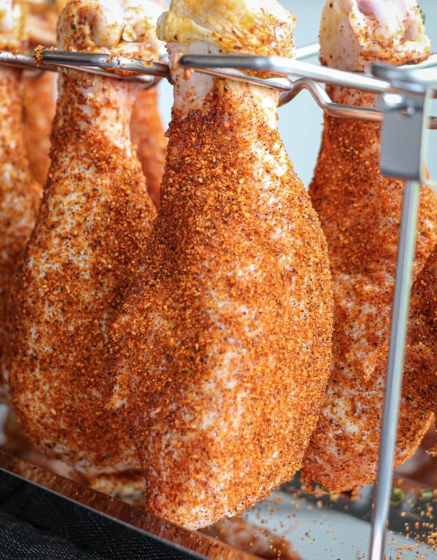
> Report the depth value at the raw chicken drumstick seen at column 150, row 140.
It's about 30.6 cm away.
